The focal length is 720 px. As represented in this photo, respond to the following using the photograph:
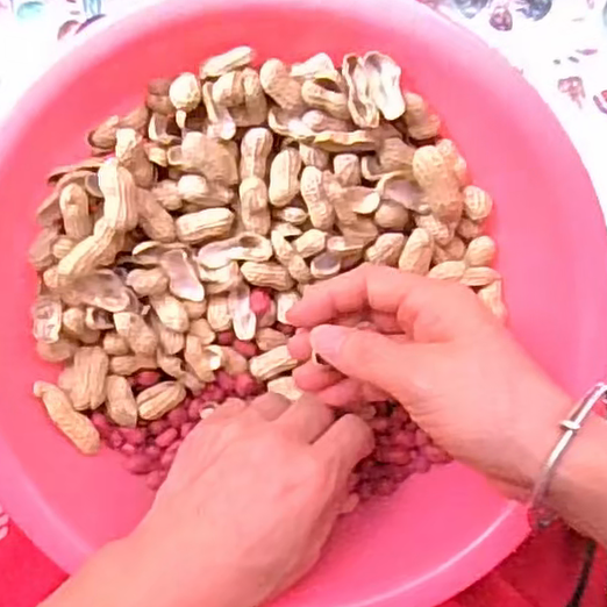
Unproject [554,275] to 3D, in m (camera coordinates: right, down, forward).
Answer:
(0.104, -0.012, 0.300)

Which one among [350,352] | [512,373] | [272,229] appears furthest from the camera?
[272,229]

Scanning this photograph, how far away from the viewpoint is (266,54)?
1.001 ft

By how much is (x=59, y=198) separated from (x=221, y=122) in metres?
0.076

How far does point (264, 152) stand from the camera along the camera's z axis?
319mm

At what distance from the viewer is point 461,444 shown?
26.1cm

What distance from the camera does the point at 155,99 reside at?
1.016 feet

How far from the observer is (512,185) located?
30.6 centimetres

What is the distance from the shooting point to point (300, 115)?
305mm

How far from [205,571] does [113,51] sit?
206mm

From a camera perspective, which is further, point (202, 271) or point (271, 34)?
point (202, 271)

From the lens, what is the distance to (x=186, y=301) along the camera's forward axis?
0.337m

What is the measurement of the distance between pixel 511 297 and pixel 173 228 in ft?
0.512

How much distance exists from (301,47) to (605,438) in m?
0.194

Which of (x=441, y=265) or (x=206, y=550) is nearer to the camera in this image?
(x=206, y=550)

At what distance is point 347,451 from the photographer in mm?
302

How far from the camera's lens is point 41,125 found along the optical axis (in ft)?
0.954

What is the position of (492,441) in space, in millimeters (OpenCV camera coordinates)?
(67, 49, 253)

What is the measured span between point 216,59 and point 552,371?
7.45 inches

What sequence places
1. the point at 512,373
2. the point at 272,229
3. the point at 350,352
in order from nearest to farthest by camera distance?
1. the point at 512,373
2. the point at 350,352
3. the point at 272,229

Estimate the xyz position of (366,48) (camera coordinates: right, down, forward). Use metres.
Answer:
(0.026, -0.104, 0.297)

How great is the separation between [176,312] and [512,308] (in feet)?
0.506

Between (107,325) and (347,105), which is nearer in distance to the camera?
(347,105)
